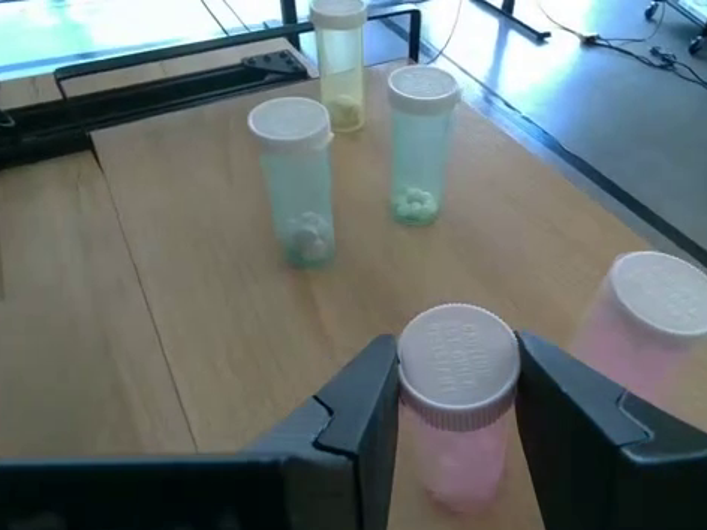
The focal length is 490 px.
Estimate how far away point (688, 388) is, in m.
0.169
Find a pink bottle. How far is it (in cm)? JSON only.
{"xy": [658, 309], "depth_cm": 11.6}
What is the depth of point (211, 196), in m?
0.221
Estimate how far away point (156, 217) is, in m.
0.211
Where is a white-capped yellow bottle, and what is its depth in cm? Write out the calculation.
Pixel: (337, 96)
Edge pixels: (319, 65), (363, 65)
Apparent size = 363 - 319 = 44 px
True size: about 2.2 cm
Distance from the camera = focal length * true size / apparent size = 490 * 2.2 / 44 = 24.5 cm
